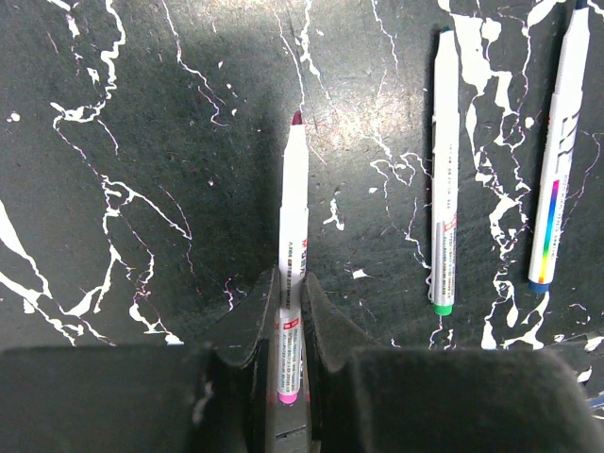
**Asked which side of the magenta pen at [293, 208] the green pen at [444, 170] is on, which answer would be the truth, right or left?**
Right.

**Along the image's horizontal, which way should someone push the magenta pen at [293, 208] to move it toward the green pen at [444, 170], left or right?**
Right.

